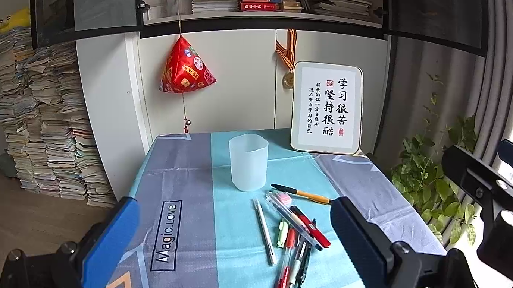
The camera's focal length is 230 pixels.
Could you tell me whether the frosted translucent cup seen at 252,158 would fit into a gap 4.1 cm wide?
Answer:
Nope
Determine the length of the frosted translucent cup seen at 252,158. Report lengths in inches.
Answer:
4.6 in
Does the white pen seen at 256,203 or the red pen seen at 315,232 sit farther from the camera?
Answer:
The white pen
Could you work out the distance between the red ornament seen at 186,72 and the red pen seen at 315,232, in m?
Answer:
0.580 m
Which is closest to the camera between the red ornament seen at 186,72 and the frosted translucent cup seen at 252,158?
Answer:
The frosted translucent cup
